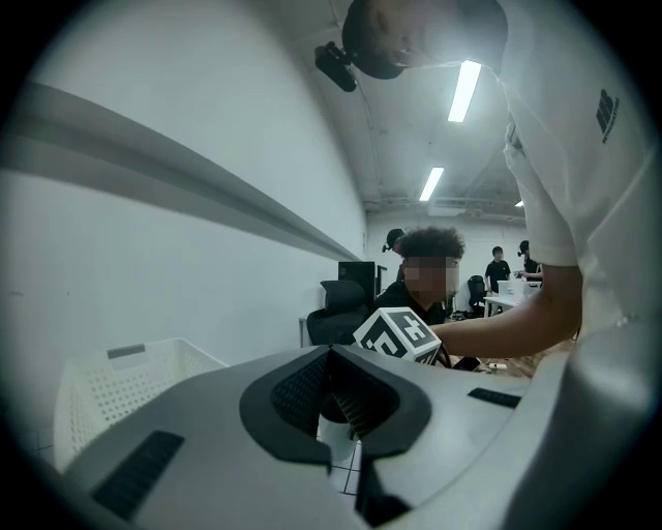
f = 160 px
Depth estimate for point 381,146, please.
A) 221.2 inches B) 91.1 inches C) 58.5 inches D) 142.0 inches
B
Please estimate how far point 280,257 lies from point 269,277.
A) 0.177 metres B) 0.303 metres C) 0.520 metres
A
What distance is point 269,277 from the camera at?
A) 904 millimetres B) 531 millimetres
A
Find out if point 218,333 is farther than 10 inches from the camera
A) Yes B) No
A
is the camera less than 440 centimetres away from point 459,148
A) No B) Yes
B
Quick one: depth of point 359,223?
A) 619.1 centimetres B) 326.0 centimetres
B
